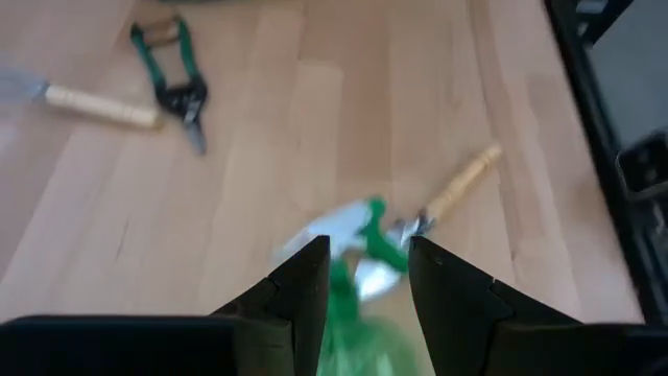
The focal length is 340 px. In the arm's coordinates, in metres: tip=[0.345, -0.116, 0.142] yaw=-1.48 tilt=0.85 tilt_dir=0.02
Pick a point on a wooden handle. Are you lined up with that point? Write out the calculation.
Wooden handle: at (66, 98)
Where the gripper would land if lowered straight down: (341, 309)
Offset right in the picture ≈ -0.239 m
Offset up in the picture ≈ 0.176 m
Picture right, in the arm's axes = (cos(yaw), sin(yaw)) = (cos(-1.48), sin(-1.48)) = (0.091, -0.996)
Picture up, in the arm's axes = (-sin(yaw), cos(yaw)) = (0.996, 0.091)
Move = offset right * picture right + offset up * picture up = -0.239 * (0.091, -0.996) + 0.176 * (0.996, 0.091) = (0.154, 0.254) m
Target = tip + move = (0.345, -0.116) + (0.154, 0.254) = (0.499, 0.138) m
Length of the move = sqrt(0.154^2 + 0.254^2) = 0.297 m
Lined up (within 0.02 m)? 0.297 >= 0.02, so no
